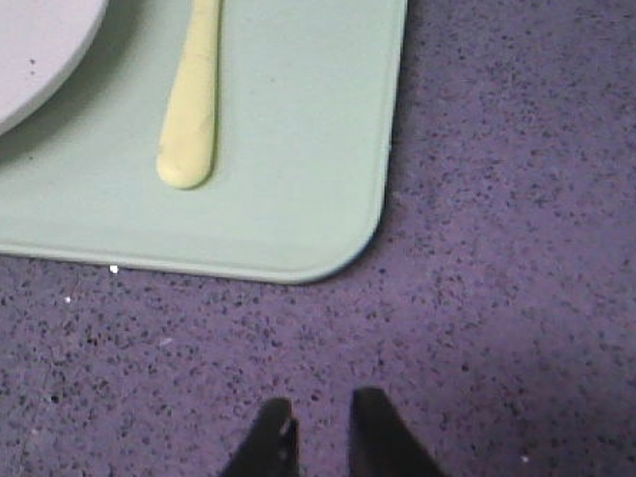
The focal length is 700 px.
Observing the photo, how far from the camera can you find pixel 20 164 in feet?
0.98

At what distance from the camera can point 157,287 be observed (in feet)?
0.91

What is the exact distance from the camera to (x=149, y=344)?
0.874ft

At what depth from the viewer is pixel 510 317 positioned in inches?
10.27

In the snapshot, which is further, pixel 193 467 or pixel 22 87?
pixel 22 87

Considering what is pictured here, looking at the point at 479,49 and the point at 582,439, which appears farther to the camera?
the point at 479,49

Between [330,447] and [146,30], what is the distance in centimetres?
20.4

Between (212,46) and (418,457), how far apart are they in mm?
260

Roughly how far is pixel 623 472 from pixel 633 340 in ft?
0.15

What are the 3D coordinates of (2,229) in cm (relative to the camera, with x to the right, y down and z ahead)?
(-12.7, -0.4, 28.4)

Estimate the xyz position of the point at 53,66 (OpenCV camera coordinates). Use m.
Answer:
(-0.105, -0.068, 0.284)

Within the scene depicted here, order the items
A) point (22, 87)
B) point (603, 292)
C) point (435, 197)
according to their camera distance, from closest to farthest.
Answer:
point (603, 292), point (435, 197), point (22, 87)

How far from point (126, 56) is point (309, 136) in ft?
0.31

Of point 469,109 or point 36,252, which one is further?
point 469,109

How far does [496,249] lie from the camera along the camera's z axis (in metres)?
0.27

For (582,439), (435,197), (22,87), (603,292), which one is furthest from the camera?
(22,87)

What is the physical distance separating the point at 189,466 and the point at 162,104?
0.15 meters

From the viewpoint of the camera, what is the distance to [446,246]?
0.900ft

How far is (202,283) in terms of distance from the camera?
276mm

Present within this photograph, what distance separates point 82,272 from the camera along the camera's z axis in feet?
0.92

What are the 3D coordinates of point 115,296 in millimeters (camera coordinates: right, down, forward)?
(-79, 23, 276)

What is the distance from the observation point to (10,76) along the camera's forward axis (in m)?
0.31

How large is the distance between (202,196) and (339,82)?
7.8 centimetres
